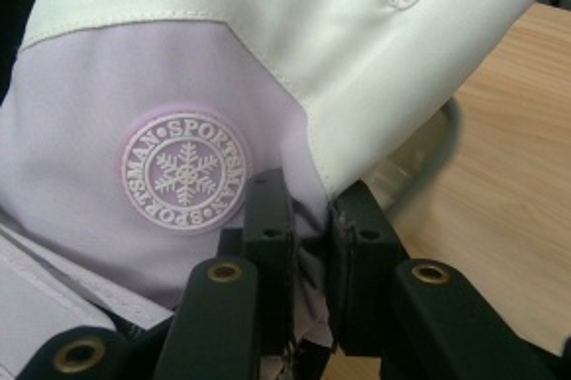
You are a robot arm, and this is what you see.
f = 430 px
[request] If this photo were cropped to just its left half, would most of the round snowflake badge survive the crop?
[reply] yes
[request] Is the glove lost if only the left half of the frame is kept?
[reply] no
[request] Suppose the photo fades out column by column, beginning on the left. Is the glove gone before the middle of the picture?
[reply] yes
